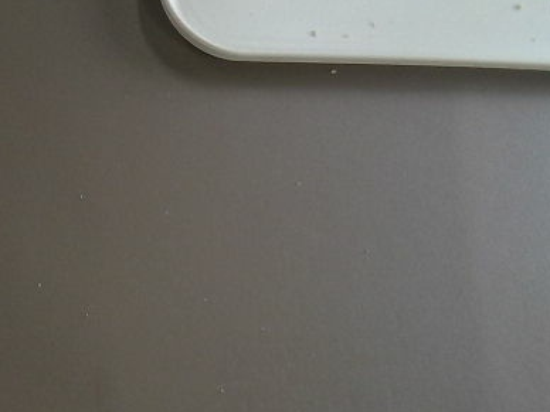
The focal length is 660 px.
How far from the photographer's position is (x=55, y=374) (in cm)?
24.1

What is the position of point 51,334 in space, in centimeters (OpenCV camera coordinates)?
(-8.6, 4.9, 24.5)

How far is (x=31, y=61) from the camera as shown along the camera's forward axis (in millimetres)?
271

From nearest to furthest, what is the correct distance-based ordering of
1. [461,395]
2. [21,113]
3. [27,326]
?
[27,326] → [21,113] → [461,395]

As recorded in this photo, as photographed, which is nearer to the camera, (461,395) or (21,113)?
(21,113)

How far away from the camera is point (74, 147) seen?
0.878 ft

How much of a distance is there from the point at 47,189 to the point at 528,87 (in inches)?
9.65

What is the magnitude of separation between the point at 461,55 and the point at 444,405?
0.558 feet

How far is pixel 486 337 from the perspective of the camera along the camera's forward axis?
30.8cm

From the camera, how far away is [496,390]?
30.2cm

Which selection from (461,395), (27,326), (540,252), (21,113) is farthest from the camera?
(540,252)

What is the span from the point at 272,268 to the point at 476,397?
0.110 metres

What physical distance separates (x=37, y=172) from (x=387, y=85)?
0.168 meters

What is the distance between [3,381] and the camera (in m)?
0.234

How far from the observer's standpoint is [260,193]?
29.0 cm

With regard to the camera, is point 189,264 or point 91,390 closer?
point 91,390

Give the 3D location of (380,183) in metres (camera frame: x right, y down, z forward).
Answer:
(0.048, -0.010, 0.311)

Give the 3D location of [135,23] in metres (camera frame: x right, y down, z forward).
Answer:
(-0.061, -0.080, 0.292)

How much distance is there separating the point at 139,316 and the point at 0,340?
0.054 metres

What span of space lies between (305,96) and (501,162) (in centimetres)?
10.4

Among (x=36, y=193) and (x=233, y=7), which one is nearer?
(x=36, y=193)

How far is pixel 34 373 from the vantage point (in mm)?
239

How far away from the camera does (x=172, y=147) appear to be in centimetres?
28.2
